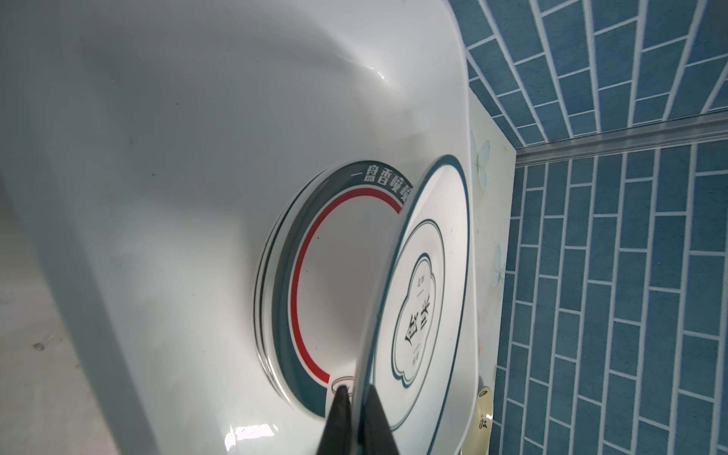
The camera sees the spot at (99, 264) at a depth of 12 cm.
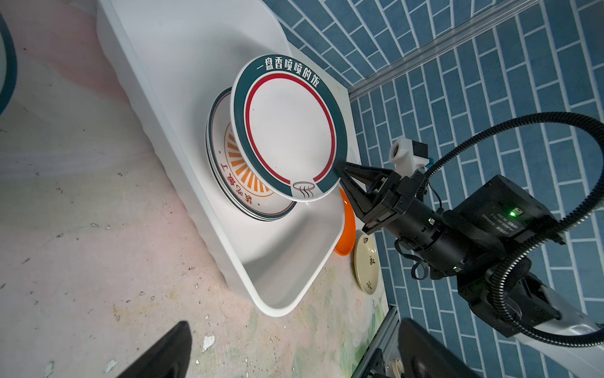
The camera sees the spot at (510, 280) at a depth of 22 cm.
